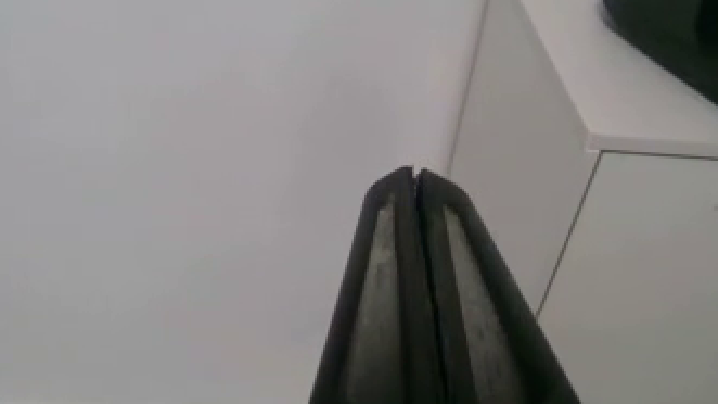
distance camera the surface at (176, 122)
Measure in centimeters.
70.0
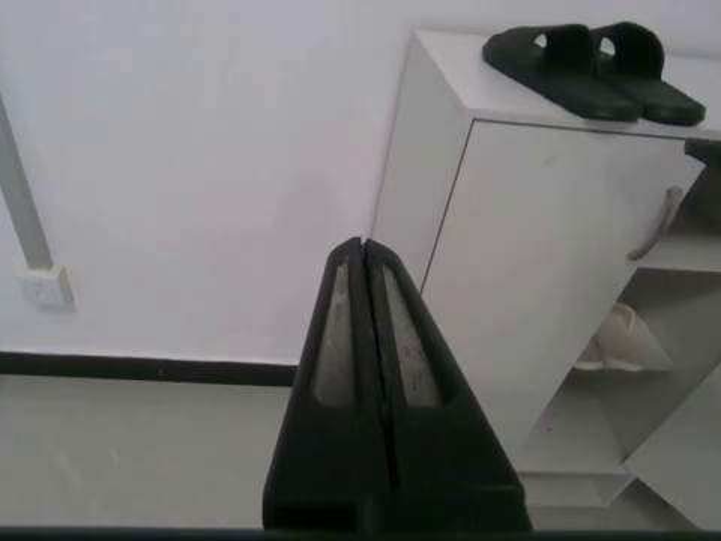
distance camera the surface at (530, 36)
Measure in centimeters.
56.7
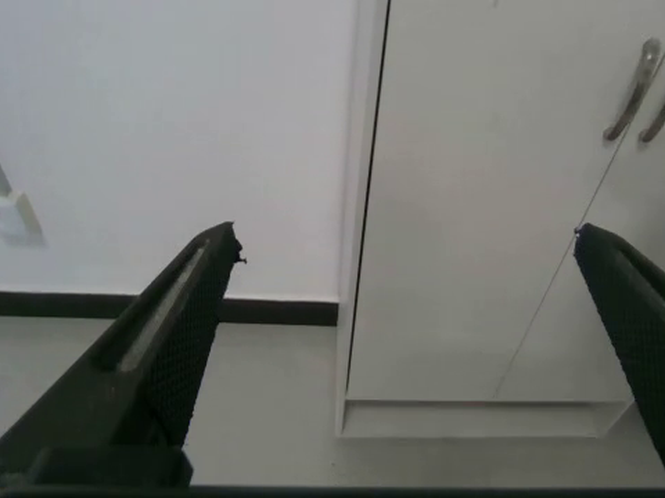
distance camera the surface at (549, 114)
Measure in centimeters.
41.6
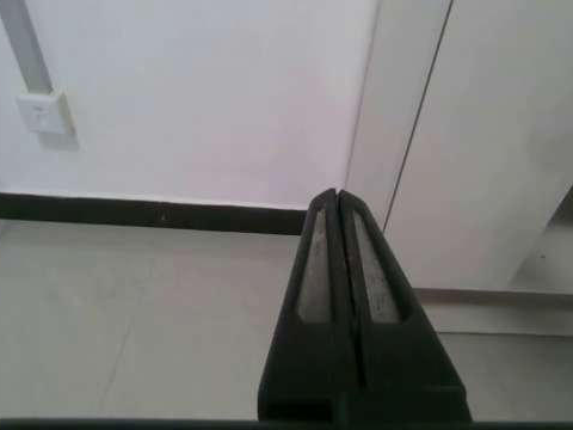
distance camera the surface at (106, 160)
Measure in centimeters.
79.5
